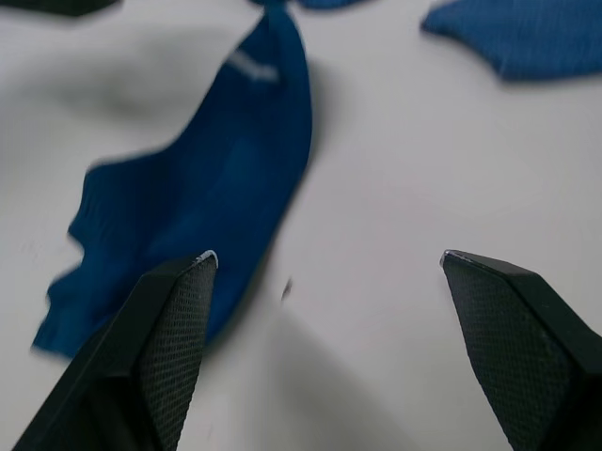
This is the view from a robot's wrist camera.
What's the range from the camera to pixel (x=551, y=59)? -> 16.2 cm
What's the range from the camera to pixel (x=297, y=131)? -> 17.1 cm
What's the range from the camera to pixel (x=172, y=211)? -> 15.8 cm
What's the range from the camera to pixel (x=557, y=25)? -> 17.1 cm
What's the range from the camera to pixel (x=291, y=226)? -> 14.4 cm
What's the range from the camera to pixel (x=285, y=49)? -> 18.2 cm
